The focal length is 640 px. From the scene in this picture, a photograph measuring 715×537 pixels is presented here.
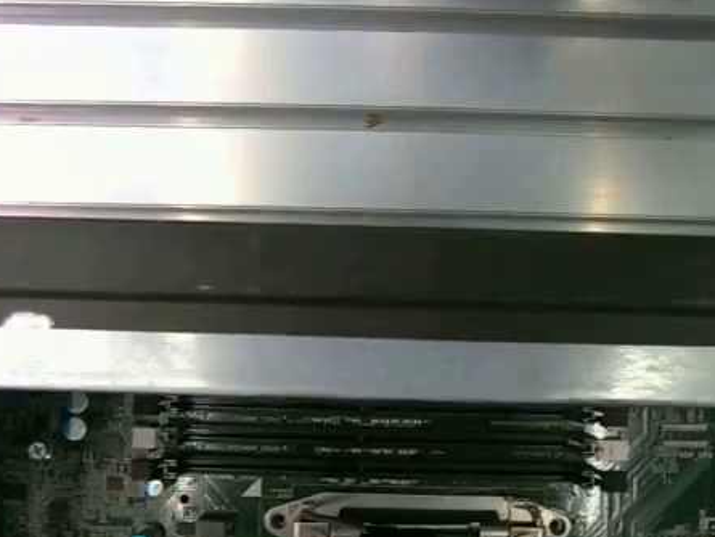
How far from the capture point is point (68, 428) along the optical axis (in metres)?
0.204

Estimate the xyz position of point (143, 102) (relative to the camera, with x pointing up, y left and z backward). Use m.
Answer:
(0.065, 0.084, -0.254)

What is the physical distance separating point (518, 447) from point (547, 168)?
111 mm

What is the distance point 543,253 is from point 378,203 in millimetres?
187

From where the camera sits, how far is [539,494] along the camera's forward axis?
0.689 ft

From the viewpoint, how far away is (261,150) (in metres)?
0.255

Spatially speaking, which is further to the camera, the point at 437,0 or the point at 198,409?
the point at 437,0

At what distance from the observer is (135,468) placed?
19.4 cm

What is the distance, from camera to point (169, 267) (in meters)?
0.068

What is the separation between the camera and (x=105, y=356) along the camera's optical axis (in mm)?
68

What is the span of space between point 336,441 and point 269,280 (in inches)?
6.06

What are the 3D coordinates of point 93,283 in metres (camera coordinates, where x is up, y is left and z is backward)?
(-0.002, 0.028, -0.068)

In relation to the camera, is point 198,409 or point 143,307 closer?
point 143,307

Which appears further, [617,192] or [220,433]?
[617,192]

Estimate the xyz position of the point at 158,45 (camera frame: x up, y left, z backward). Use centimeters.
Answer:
(8.7, 7.8, -25.5)

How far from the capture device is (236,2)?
25.6cm

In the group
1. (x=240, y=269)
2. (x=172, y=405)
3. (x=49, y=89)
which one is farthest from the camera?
(x=49, y=89)

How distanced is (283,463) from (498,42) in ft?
0.592

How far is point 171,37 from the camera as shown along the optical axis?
0.256 meters

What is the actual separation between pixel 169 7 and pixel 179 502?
18.7cm

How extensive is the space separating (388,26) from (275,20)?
0.145 ft

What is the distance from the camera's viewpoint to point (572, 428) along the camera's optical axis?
210 mm

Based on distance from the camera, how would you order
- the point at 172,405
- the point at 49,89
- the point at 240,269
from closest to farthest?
the point at 240,269, the point at 172,405, the point at 49,89
